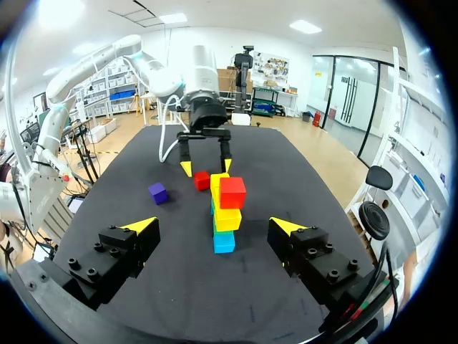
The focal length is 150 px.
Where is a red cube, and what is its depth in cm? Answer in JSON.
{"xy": [232, 191], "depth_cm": 17.9}
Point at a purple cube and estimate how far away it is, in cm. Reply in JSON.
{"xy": [158, 191], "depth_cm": 28.9}
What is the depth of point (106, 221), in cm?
23.7
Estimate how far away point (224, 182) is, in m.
0.192
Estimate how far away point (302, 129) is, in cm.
320.1
